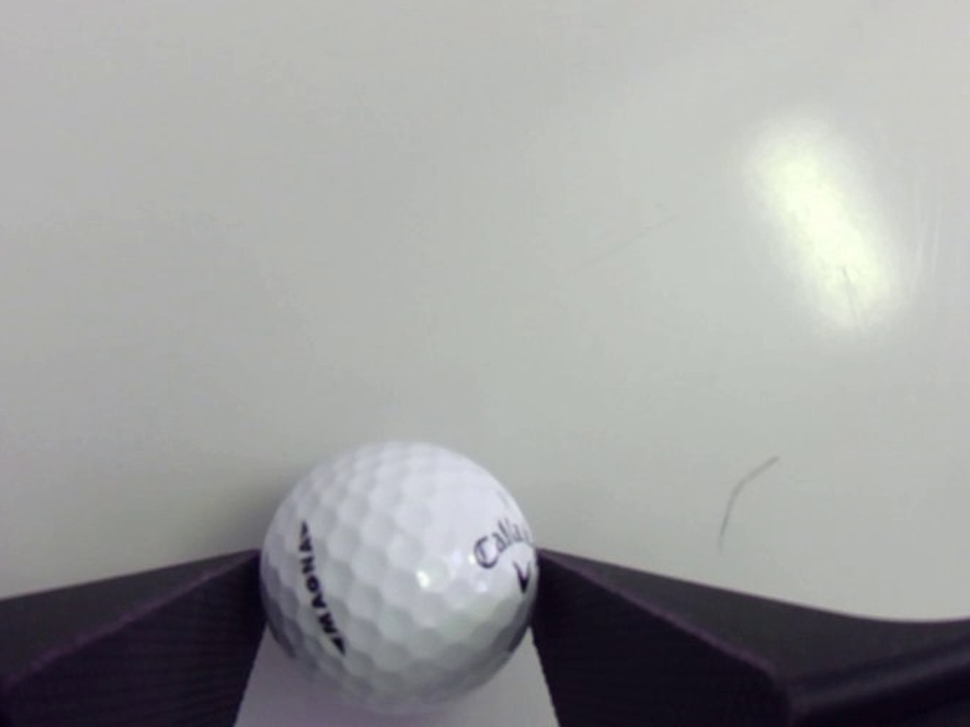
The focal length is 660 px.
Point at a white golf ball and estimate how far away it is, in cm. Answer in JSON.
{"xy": [398, 549], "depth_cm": 10.5}
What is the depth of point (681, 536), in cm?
12.1
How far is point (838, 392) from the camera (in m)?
0.121
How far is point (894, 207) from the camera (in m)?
0.122
